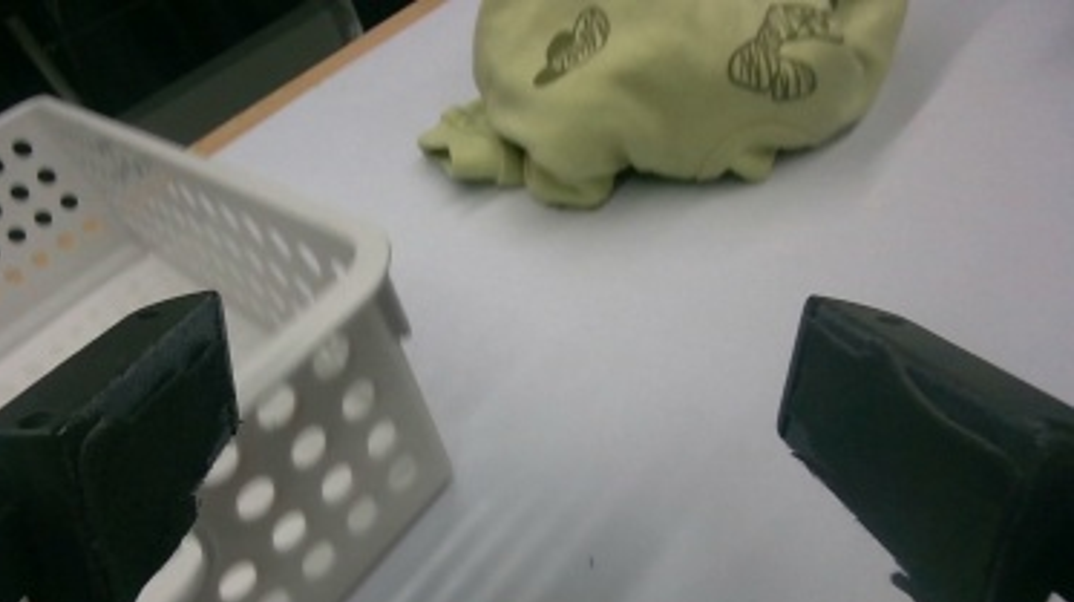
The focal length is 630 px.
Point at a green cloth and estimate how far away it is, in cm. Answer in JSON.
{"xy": [669, 87], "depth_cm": 20.9}
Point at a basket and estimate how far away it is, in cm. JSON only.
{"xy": [110, 223], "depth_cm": 32.8}
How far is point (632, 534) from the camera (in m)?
0.155
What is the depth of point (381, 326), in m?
0.133
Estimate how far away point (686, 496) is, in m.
0.158
